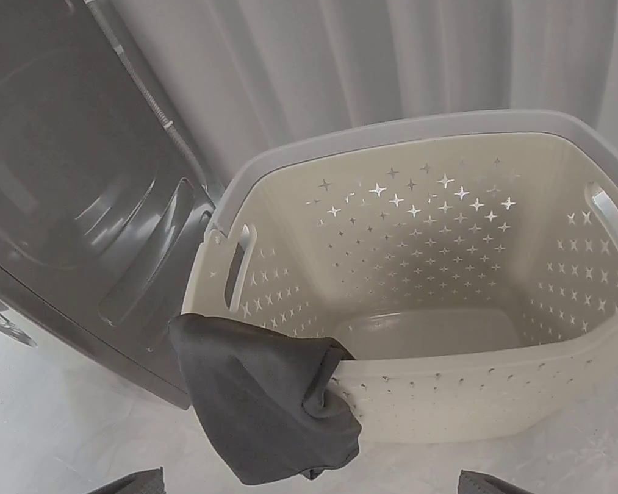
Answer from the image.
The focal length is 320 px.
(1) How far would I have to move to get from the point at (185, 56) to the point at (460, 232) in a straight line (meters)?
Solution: 0.604 m
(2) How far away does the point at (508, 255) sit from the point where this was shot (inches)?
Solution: 16.3 in
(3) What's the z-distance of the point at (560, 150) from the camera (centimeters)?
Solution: 28.6 cm
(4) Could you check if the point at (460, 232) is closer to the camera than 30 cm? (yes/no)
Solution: no
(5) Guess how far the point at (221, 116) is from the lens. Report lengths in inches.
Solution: 27.0 in
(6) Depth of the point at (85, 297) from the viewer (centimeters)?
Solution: 36.7 cm
